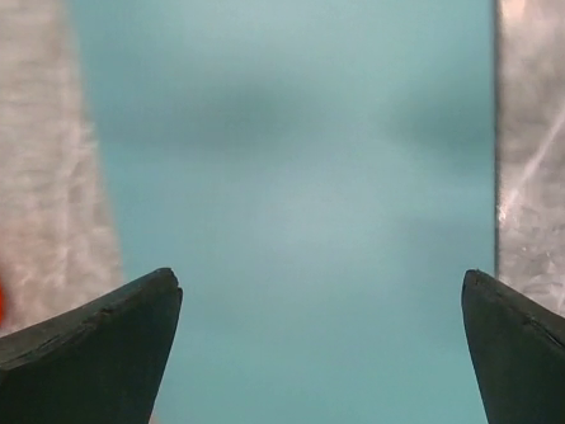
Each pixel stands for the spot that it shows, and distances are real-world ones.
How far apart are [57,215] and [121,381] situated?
0.324 m

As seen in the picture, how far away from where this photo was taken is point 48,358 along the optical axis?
0.088 metres

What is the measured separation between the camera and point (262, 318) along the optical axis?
0.305 metres

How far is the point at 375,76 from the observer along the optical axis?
221mm

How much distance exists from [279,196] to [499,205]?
0.115 m

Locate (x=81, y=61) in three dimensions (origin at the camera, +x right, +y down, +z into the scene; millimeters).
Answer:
(-128, -96, 336)

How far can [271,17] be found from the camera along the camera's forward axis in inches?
9.64

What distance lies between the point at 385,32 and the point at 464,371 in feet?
0.535

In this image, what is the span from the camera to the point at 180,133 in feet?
0.991

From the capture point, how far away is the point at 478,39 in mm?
191

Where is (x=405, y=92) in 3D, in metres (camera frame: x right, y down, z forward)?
(0.054, -0.052, 0.215)

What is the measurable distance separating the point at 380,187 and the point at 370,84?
4.8 centimetres

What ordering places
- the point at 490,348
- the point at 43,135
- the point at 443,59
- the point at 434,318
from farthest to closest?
the point at 43,135, the point at 434,318, the point at 443,59, the point at 490,348

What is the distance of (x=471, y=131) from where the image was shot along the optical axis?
0.663 feet

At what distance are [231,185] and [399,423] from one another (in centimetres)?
16.2

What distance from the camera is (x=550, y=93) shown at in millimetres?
182

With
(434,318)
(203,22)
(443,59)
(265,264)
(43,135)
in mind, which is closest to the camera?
(443,59)

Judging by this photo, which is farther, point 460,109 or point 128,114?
point 128,114

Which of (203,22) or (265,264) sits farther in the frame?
(265,264)

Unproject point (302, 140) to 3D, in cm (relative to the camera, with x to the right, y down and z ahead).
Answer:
(1.1, -3.6, 25.3)

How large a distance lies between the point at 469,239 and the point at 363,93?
81 mm

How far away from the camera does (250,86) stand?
0.864 ft

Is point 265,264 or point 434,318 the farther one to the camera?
point 265,264
